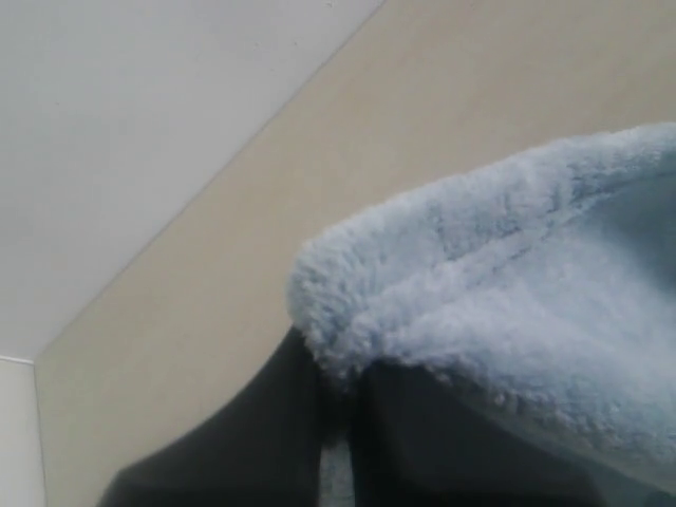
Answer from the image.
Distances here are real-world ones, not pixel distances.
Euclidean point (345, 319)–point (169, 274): 558mm
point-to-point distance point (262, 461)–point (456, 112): 441mm
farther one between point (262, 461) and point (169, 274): Point (169, 274)
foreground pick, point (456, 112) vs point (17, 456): Point (456, 112)
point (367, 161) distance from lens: 504mm
